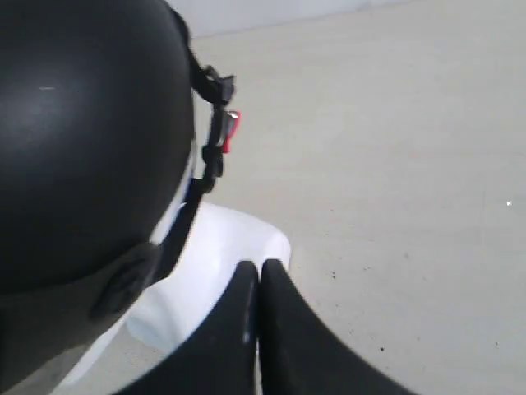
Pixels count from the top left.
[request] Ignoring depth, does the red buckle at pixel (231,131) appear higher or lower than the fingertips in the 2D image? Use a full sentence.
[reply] In the 2D image, the red buckle at pixel (231,131) appears higher than the fingertips.
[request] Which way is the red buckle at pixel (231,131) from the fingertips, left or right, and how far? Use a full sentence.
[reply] The sideways correction needed to align the end effector with the red buckle at pixel (231,131) is 18 millimetres to the left.
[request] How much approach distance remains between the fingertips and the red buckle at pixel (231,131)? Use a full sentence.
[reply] Counting only the direction the gripper points, the red buckle at pixel (231,131) is ahead of the jaw tips by 162 millimetres.
